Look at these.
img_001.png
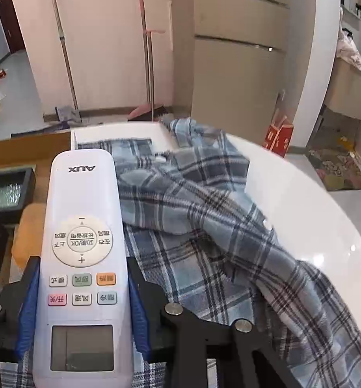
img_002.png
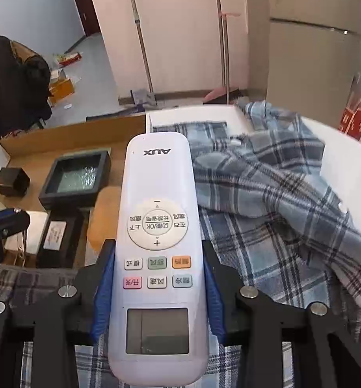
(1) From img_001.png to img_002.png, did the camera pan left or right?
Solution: left
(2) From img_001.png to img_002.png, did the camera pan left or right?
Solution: left
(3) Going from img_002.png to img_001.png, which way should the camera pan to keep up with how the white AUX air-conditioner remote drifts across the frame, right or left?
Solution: left
